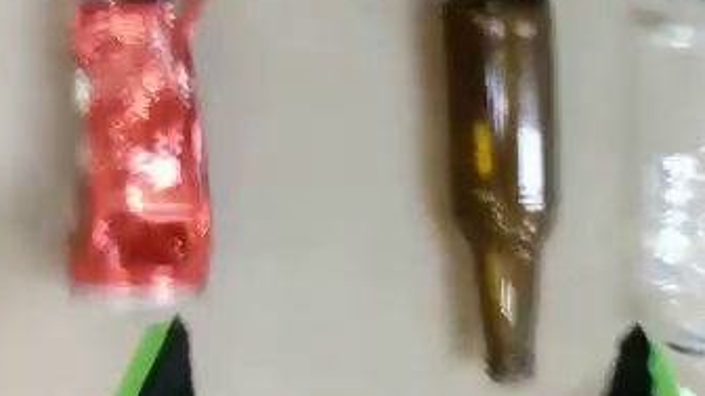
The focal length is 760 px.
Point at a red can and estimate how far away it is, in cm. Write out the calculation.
Position in the image: (141, 248)
Edge pixels: (79, 106), (196, 108)
Size in pixels = √((196 − 79)² + (108 − 106)²) = 117 px
Actual size ≈ 4.0 cm
Depth = focal length × actual size / size in pixels = 760 × 4.0 / 117 = 26.0 cm
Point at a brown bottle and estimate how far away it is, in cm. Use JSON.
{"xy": [496, 32], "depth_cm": 34.0}
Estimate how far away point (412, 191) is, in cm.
37.2
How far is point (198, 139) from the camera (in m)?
0.255
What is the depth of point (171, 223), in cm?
24.8
